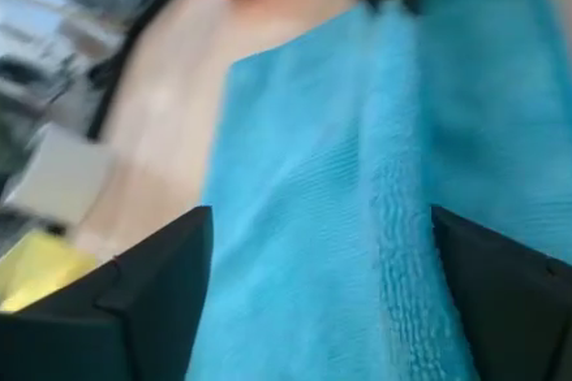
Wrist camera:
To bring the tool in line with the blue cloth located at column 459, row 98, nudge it right.
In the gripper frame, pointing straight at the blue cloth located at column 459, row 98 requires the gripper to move up.
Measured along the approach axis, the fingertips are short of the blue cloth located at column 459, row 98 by 0.051 metres.
